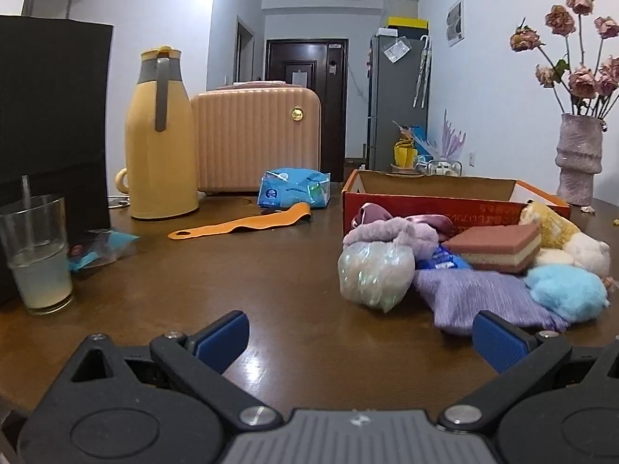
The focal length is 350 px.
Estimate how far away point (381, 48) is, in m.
3.03
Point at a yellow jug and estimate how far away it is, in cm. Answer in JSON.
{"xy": [159, 140], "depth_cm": 51.3}
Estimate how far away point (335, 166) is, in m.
5.04
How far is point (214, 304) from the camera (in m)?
0.30
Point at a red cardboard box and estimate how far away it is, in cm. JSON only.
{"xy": [434, 201], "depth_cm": 45.0}
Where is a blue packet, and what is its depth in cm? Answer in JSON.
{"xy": [296, 189], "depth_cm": 64.1}
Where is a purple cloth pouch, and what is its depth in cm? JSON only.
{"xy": [476, 295], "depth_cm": 27.0}
